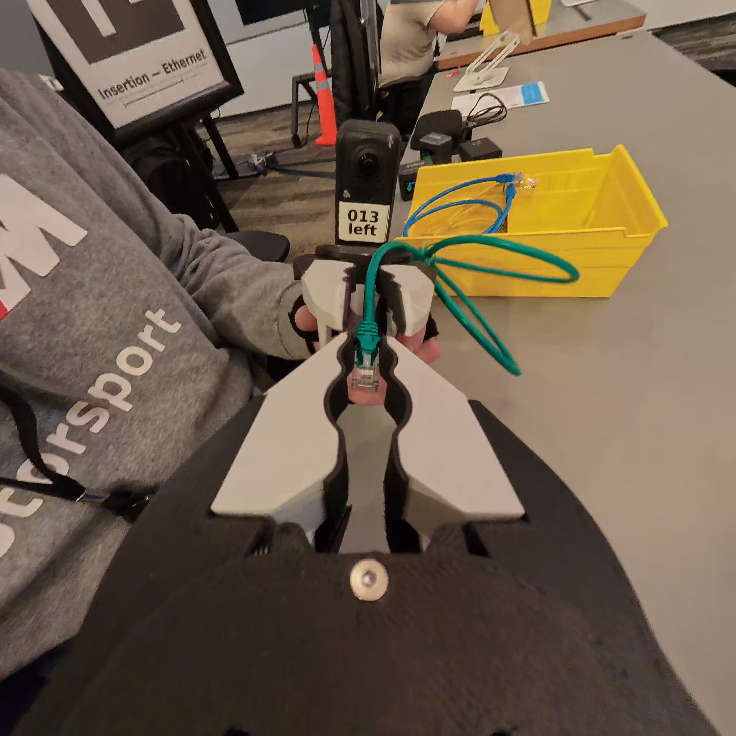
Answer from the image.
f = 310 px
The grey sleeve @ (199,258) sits 373 mm from the camera.
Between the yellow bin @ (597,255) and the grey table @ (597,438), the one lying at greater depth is the yellow bin.
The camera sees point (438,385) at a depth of 101 mm.
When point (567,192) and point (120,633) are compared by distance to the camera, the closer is point (120,633).
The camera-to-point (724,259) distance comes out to 399 mm.
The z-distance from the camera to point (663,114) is 697 mm.
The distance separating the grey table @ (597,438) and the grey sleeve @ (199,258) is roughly 474 mm.
